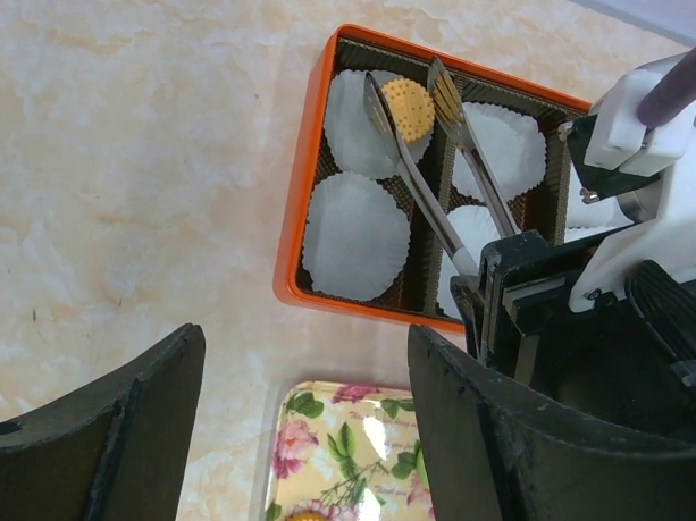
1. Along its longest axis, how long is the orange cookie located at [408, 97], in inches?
Approximately 1.9 inches.
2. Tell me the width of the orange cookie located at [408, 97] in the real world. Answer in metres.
Approximately 0.033 metres.
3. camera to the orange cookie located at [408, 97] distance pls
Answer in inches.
Approximately 14.8 inches.
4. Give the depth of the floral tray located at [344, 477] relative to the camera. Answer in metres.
Approximately 0.366 metres.
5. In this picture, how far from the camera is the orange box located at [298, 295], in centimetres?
Approximately 32.3 centimetres.
